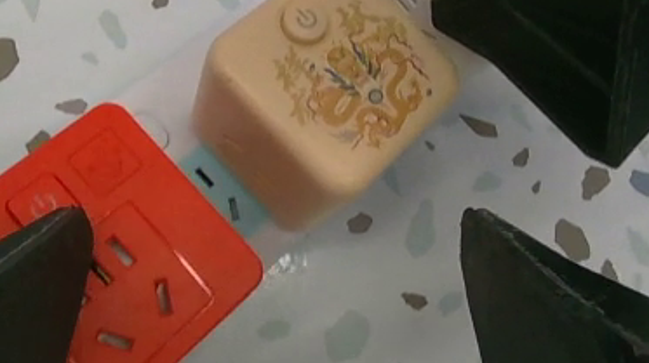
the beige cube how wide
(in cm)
7.1 cm

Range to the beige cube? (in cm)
18.0 cm

